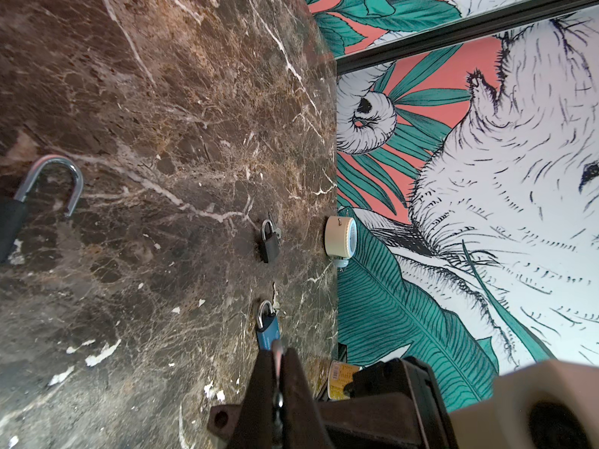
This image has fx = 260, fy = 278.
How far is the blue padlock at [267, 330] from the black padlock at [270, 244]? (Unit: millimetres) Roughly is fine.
Around 99 mm, point to point.
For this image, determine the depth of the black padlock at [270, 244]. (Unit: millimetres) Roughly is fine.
Its depth is about 327 mm.
